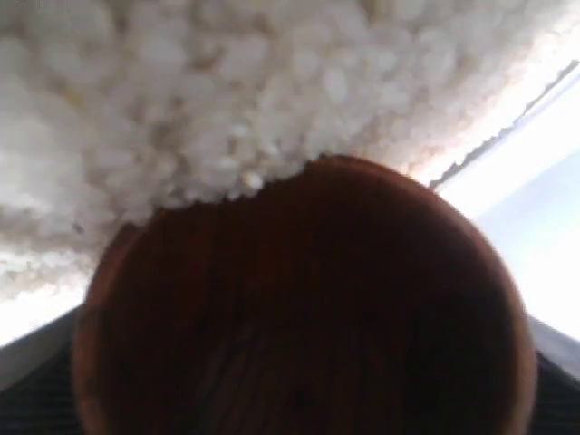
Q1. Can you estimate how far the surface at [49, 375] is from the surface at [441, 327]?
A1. 74mm.

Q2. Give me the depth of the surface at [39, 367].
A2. 70mm.

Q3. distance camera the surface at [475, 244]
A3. 86mm.

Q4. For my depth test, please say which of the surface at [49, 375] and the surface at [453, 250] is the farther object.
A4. The surface at [453, 250].

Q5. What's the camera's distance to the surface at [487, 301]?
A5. 83mm.

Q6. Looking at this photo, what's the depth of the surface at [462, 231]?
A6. 88mm.

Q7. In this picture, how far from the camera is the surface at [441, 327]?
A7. 95mm.

